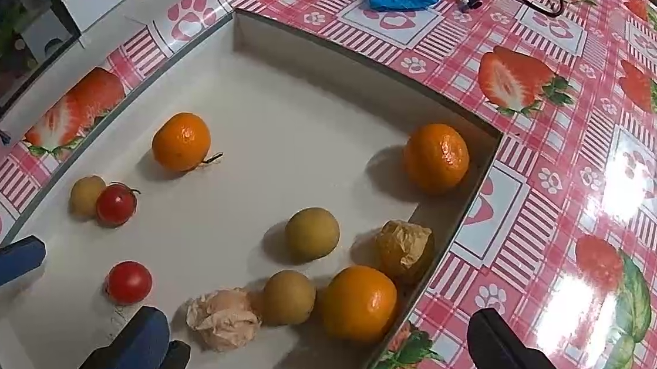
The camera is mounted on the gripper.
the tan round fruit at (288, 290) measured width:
0.9 in
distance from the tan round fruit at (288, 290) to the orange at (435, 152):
3.9 in
